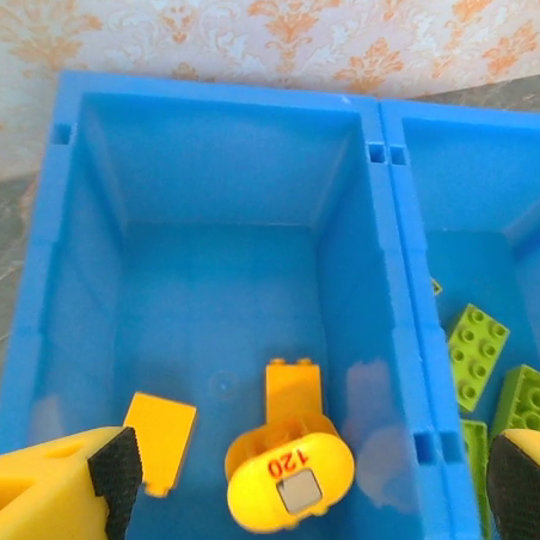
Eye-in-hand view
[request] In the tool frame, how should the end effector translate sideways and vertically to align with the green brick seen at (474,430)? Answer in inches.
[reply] right 3.8 in, then down 5.3 in
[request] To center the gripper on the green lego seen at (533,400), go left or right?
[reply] right
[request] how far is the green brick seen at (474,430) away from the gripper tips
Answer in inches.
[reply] around 8.8 in
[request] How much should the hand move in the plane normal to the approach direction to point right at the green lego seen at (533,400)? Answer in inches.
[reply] right 5.4 in, then down 5.0 in
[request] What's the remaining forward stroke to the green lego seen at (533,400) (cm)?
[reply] around 16.3 cm
